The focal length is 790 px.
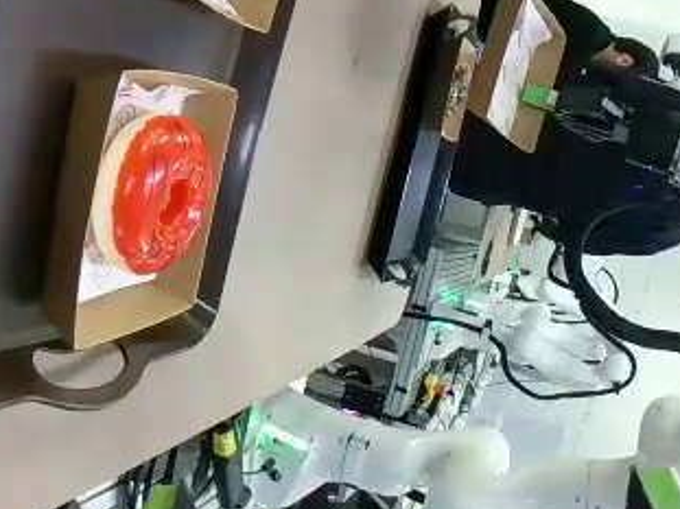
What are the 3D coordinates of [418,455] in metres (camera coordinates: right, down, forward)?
(0.118, 0.314, 1.201)

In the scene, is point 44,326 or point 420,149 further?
point 420,149

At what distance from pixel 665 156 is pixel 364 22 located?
13.32 inches

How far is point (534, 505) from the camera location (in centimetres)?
111.6

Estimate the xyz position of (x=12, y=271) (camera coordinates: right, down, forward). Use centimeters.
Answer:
(-16.7, 0.9, 38.0)

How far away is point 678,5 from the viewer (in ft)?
14.737

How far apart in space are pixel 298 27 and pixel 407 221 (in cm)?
54.1

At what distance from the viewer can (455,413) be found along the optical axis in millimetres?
3057

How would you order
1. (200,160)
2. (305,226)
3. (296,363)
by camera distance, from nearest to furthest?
1. (200,160)
2. (305,226)
3. (296,363)

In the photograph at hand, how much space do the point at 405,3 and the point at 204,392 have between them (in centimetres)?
51.0

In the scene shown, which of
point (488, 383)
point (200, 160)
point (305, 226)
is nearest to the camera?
point (200, 160)

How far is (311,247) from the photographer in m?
0.817

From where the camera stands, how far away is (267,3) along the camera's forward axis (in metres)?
0.493

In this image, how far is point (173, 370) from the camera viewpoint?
0.589 m

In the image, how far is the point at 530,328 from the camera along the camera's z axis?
114.39 inches

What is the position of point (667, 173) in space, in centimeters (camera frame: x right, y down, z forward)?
(33.7, -8.3, 76.5)

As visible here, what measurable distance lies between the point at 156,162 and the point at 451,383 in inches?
105.44

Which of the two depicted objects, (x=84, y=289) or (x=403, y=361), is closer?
(x=84, y=289)

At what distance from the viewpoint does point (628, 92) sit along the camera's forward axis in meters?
0.769

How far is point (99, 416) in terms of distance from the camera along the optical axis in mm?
498

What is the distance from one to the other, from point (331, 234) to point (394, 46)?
236 millimetres

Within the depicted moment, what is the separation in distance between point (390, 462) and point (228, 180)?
763 millimetres
